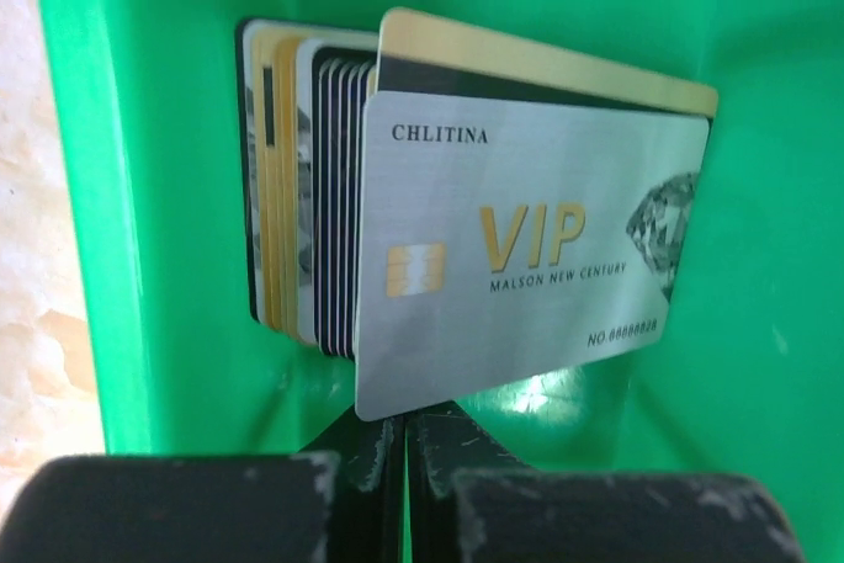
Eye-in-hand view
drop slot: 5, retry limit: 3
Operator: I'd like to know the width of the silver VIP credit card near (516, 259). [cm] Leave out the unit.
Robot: 5.4
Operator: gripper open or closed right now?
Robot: Closed, or nearly so
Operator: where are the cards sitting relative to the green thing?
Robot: The cards are inside the green container.
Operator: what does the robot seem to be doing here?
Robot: It seems to be picking a card from, or placing one into, a green container of cards.
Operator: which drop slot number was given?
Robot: Slot 5
